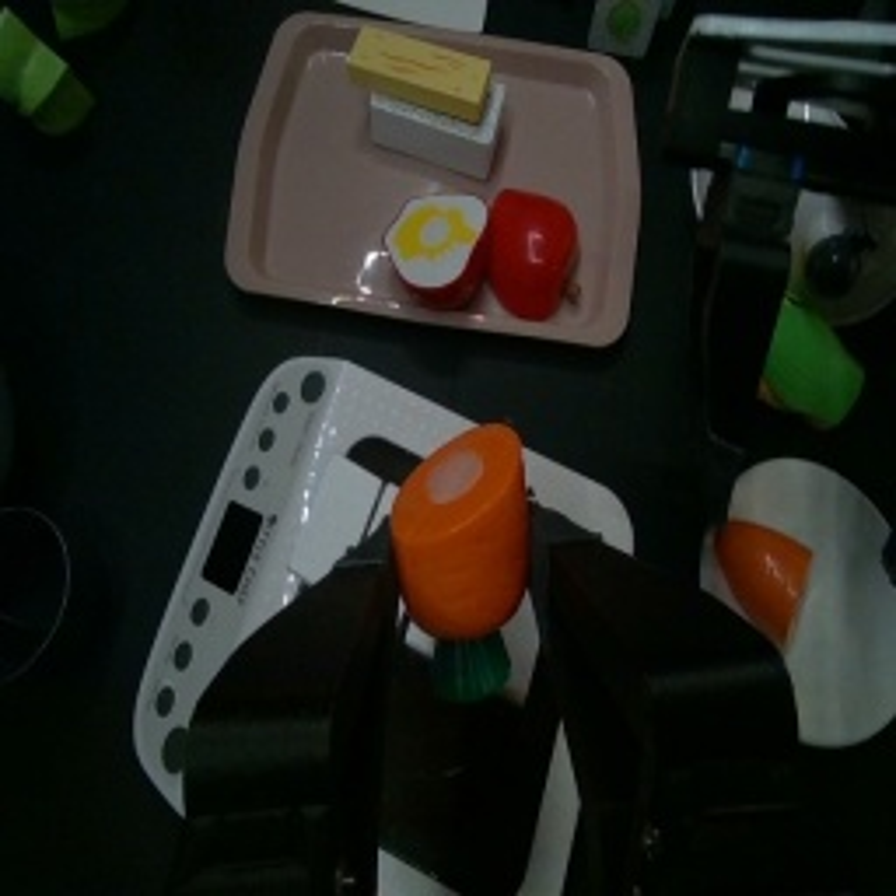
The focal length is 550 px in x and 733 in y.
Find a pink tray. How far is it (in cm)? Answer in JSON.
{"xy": [313, 208], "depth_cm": 31.7}
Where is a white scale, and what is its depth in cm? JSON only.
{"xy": [288, 502], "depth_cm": 22.9}
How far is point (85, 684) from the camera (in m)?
0.238
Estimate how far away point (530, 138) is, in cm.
33.4
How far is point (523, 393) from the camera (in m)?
0.283
